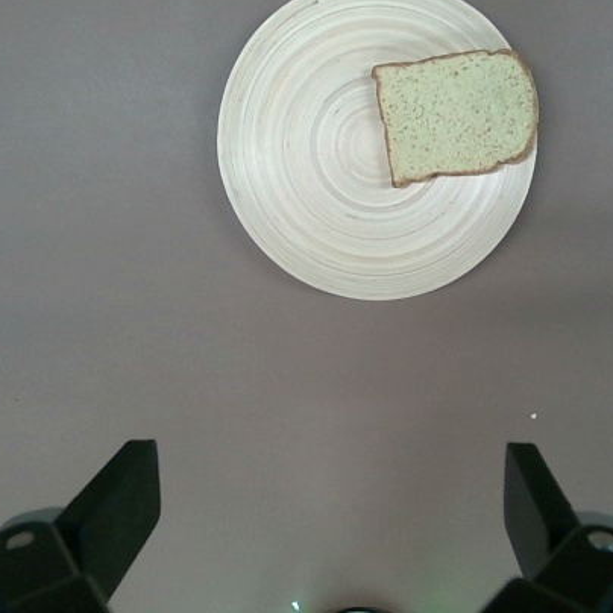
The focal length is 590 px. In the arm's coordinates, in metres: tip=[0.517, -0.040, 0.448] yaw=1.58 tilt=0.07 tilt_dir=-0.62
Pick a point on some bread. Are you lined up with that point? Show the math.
Bread: at (460, 113)
Where the gripper would land: (376, 255)
Gap right in the picture ≈ 0.080 m
Gap up in the picture ≈ 0.135 m
Picture right, in the arm's axes = (cos(yaw), sin(yaw)) = (cos(1.58), sin(1.58)) = (-0.009, 1.000)
Picture up, in the arm's axes = (-sin(yaw), cos(yaw)) = (-1.000, -0.009)
Move = gap right * picture right + gap up * picture up = 0.080 * (-0.009, 1.000) + 0.135 * (-1.000, -0.009) = (-0.136, 0.079) m
Target = tip + move = (0.517, -0.040) + (-0.136, 0.079) = (0.381, 0.039) m
Distance to move = sqrt((-0.136)^2 + 0.079^2) = 0.157 m
Lined up (within 0.02 m)? 0.157 >= 0.02, so no
